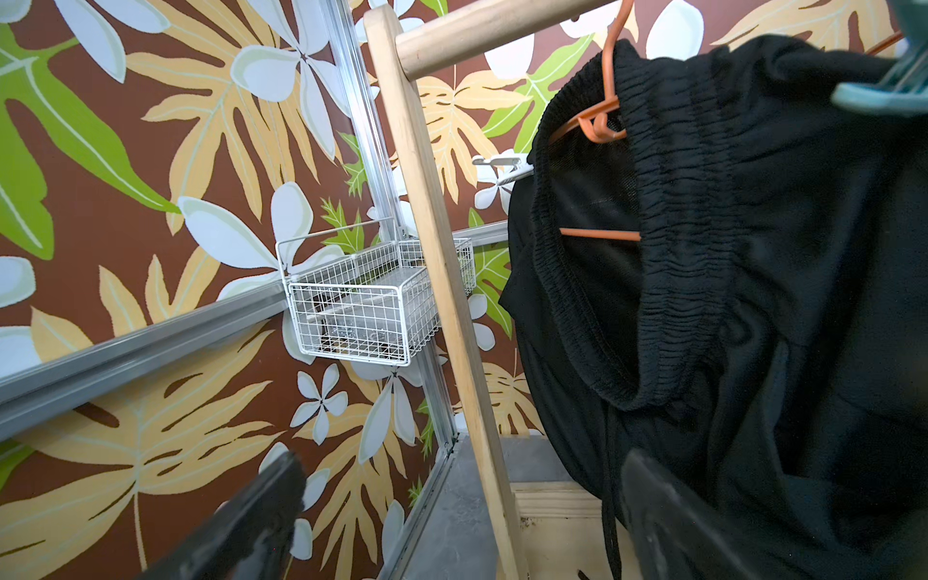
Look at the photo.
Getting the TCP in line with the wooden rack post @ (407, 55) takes 39 millimeters to the left and 122 millimeters up.
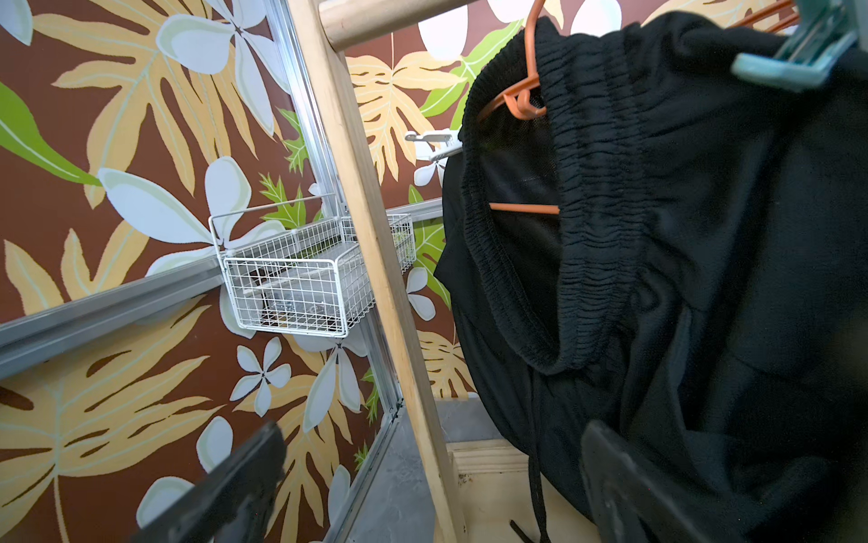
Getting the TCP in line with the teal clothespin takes 107 millimeters to the right and 96 millimeters up.
